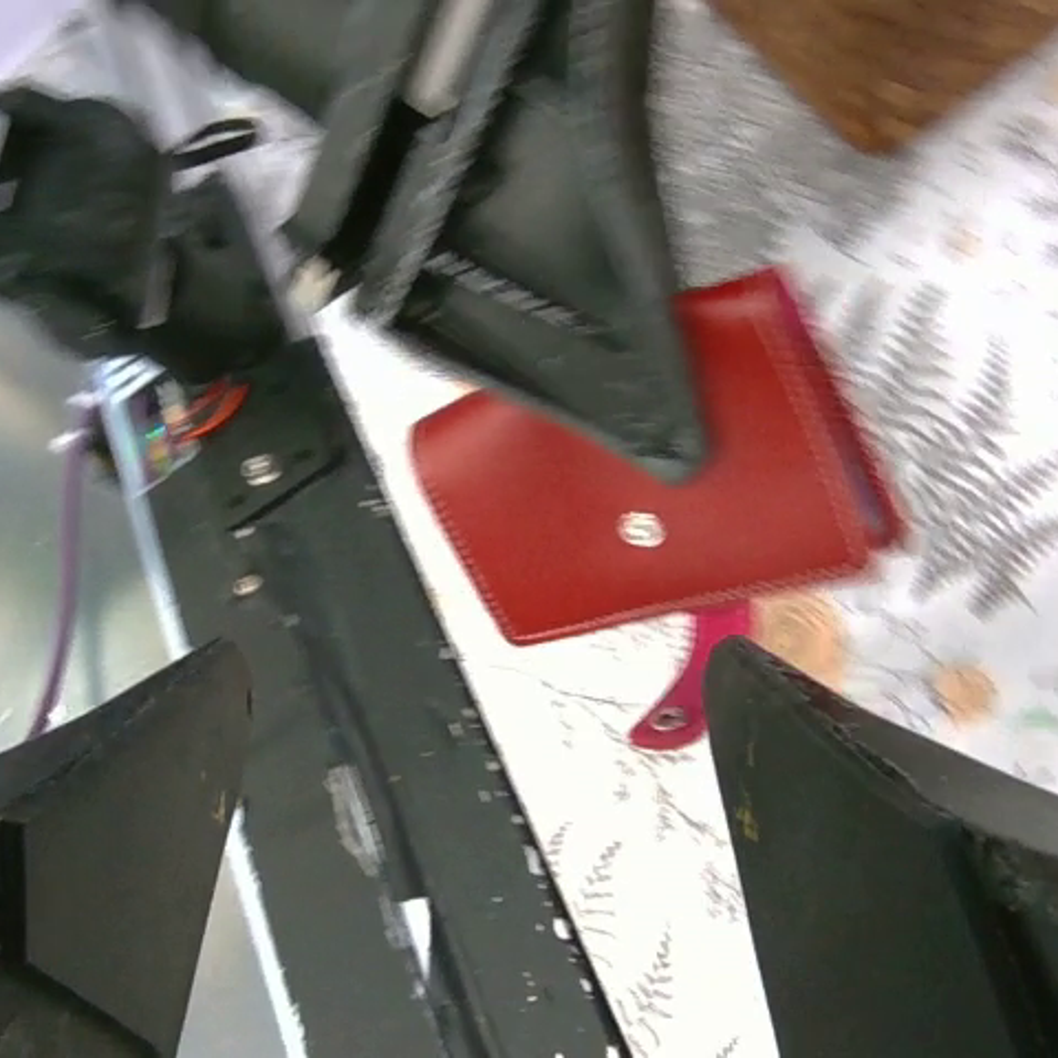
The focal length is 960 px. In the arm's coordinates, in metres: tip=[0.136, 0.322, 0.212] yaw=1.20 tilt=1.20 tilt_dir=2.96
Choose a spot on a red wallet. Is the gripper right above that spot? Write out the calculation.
Red wallet: pixel (598, 549)
Where the gripper would land: (747, 743)
Gap right in the image: about -0.011 m
Gap up in the image: about 0.042 m
Image right, in the arm's axes = (cos(yaw), sin(yaw)) = (cos(1.20), sin(1.20)) = (0.362, 0.932)
Image up, in the arm's axes = (-sin(yaw), cos(yaw)) = (-0.932, 0.362)
Move = gap right * image right + gap up * image up = -0.011 * (0.362, 0.932) + 0.042 * (-0.932, 0.362) = (-0.043, 0.005) m
New position = tip + move = (0.136, 0.322) + (-0.043, 0.005) = (0.093, 0.327) m
Distance to move = sqrt((-0.043)^2 + 0.005^2) = 0.043 m
Lined up (within 0.02 m)? 0.043 >= 0.02, so no
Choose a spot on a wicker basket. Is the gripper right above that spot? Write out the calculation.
Wicker basket: pixel (882, 60)
Where the gripper would land: (747, 743)
Gap right in the image: about 0.074 m
Gap up in the image: about 0.213 m
Image right, in the arm's axes = (cos(yaw), sin(yaw)) = (cos(1.20), sin(1.20)) = (0.362, 0.932)
Image up, in the arm's axes = (-sin(yaw), cos(yaw)) = (-0.932, 0.362)
Move = gap right * image right + gap up * image up = 0.074 * (0.362, 0.932) + 0.213 * (-0.932, 0.362) = (-0.172, 0.146) m
New position = tip + move = (0.136, 0.322) + (-0.172, 0.146) = (-0.036, 0.468) m
Distance to move = sqrt((-0.172)^2 + 0.146^2) = 0.226 m
Lined up (within 0.02 m)? 0.226 >= 0.02, so no
